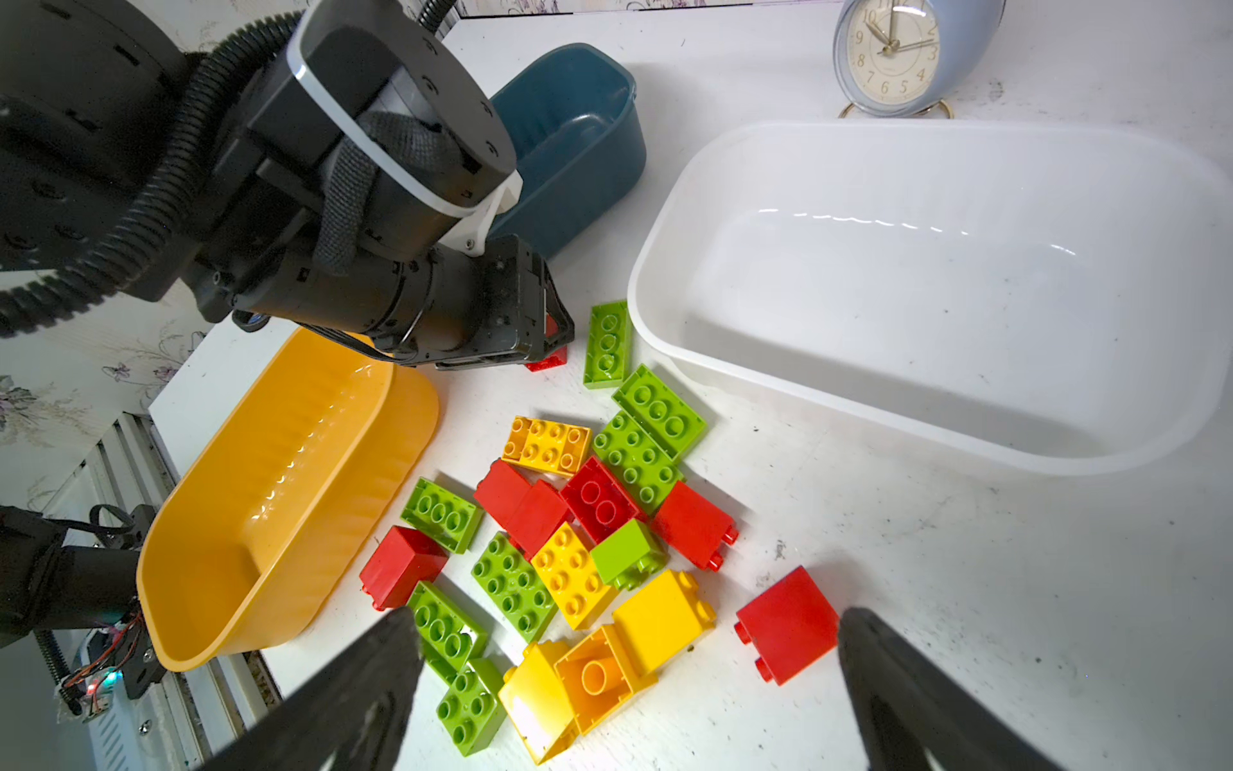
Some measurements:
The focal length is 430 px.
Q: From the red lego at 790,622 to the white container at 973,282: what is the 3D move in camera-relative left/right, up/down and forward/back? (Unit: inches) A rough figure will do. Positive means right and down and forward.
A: (+5, -6, +2)
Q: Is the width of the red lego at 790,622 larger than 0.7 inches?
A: yes
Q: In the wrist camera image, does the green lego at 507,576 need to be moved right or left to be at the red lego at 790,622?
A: right
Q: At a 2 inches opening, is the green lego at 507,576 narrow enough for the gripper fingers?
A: yes
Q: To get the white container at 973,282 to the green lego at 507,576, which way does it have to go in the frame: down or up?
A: down
